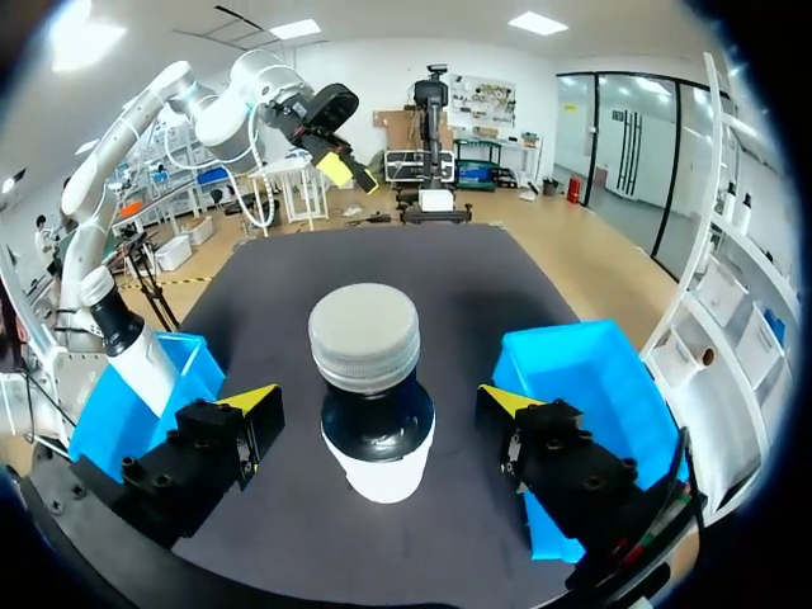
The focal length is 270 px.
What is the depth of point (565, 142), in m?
3.308
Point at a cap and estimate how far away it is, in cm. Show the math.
Location: (362, 326)
Endpoints: (310, 338), (419, 338)
Span in pixels = 419 − 310 = 109 px
Real span ≈ 3.7 cm
Depth = focal length × real span ÷ span in pixels = 270 × 3.7 ÷ 109 = 9.2 cm
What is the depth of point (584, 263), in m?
1.895
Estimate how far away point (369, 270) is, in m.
0.486
